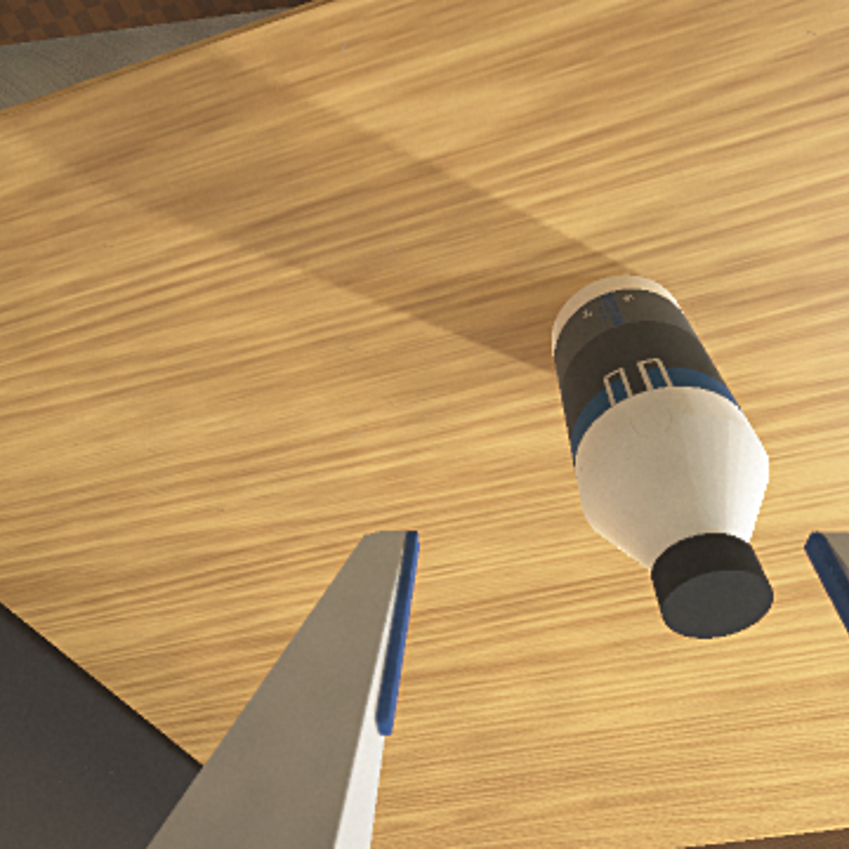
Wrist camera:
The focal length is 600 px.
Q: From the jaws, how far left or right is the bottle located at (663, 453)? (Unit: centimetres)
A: right by 2.7 cm
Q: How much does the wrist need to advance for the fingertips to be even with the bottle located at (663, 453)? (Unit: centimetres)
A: about 5.9 cm
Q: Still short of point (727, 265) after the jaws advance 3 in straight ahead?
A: yep
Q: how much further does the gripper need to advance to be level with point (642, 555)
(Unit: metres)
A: about 0.043 m
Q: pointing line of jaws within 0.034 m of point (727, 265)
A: nope
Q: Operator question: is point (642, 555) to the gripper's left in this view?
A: nope
